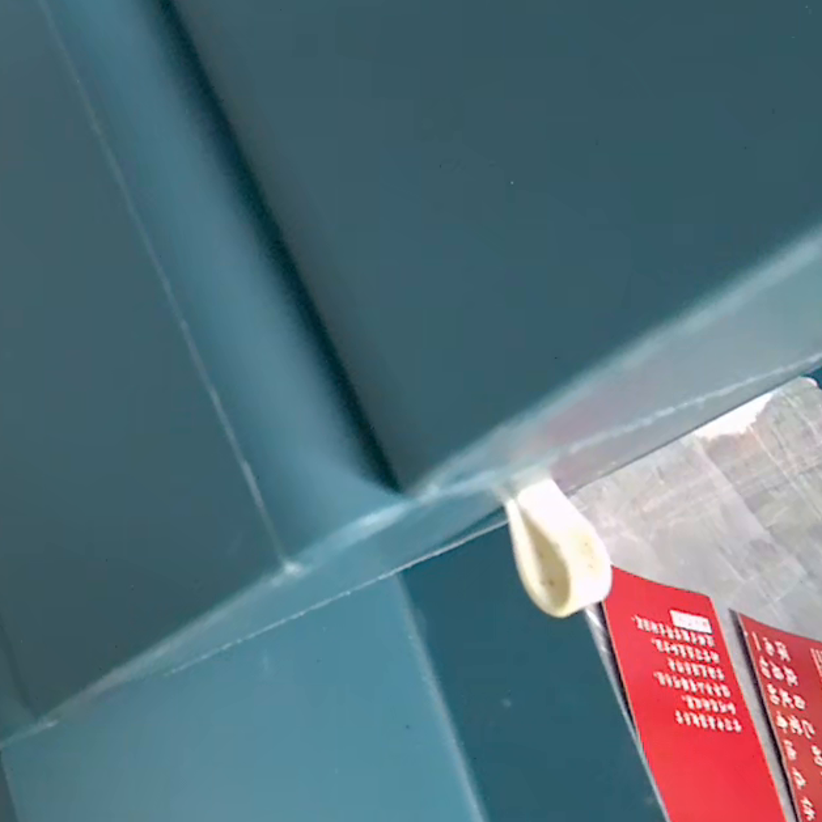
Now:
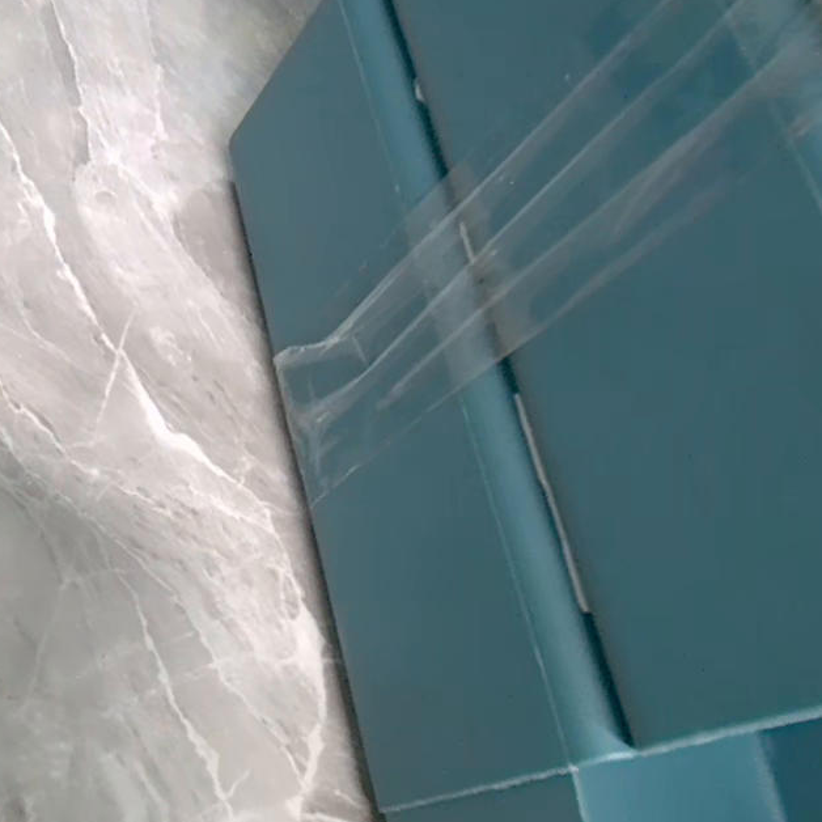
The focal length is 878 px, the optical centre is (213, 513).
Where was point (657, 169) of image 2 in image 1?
out of view
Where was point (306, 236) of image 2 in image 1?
out of view
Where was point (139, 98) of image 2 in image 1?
out of view
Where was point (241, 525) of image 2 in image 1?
out of view
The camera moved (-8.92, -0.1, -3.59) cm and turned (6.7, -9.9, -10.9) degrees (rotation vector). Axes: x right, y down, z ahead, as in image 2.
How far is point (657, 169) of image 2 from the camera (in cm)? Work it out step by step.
Match in image 1: out of view, so can't triangulate
Depth: about 16.1 cm
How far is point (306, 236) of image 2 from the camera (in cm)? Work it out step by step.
Match in image 1: out of view, so can't triangulate
Depth: about 25.2 cm
